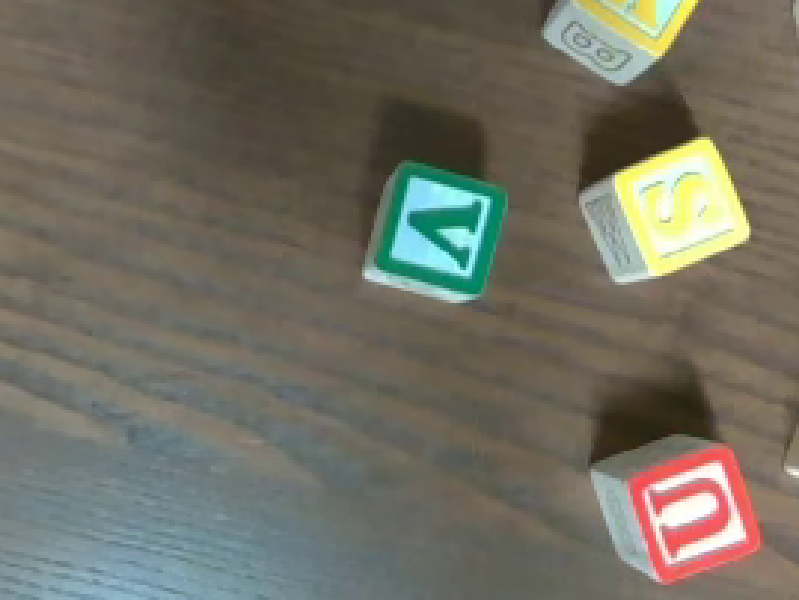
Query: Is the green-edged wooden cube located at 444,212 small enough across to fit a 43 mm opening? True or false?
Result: true
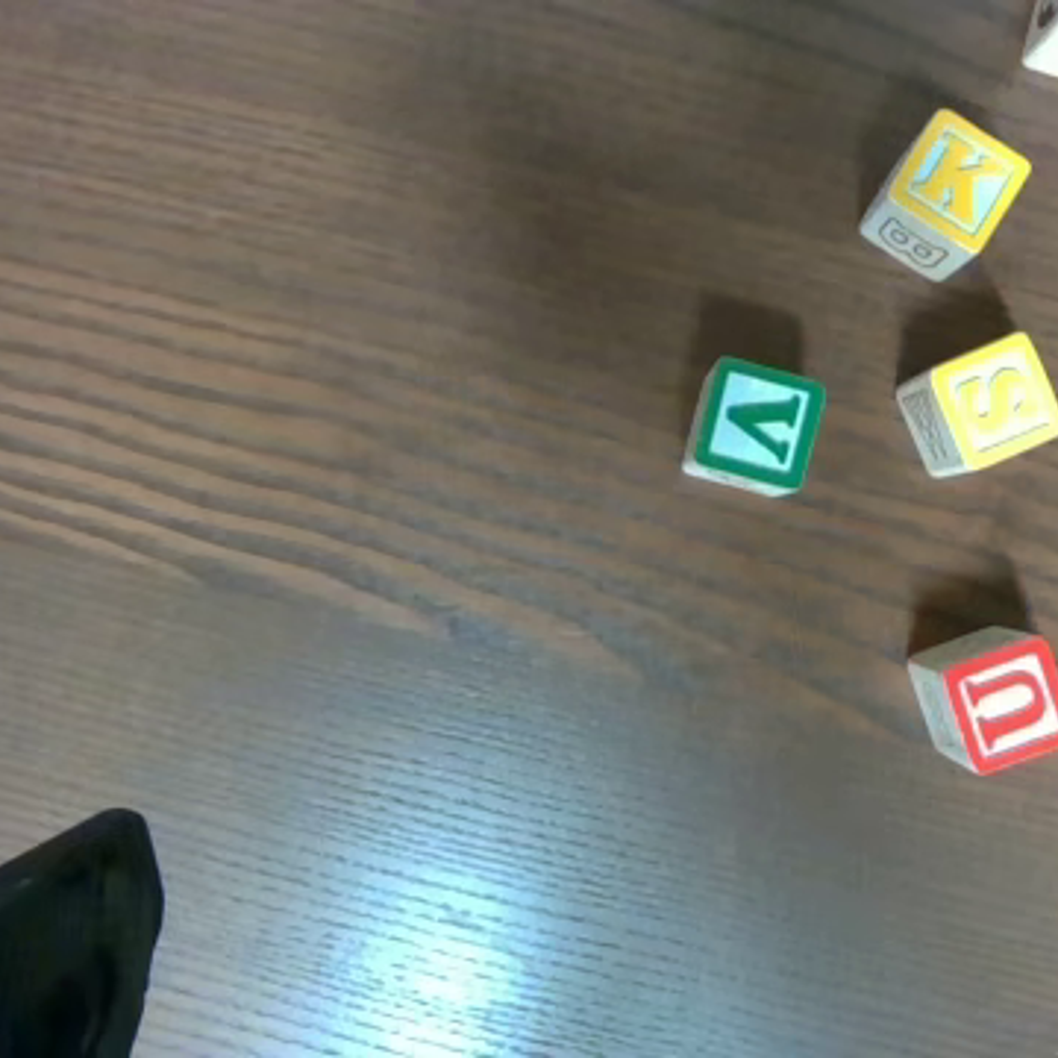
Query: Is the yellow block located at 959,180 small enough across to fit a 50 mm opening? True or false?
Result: true
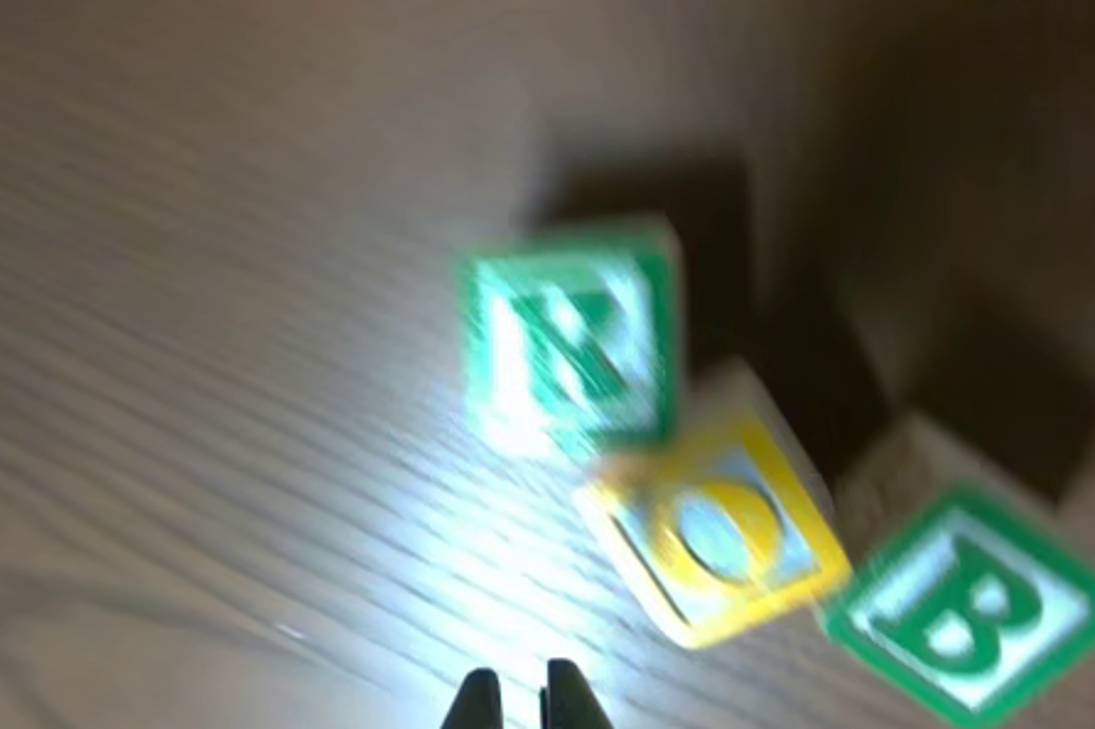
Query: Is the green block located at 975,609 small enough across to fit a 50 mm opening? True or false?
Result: true
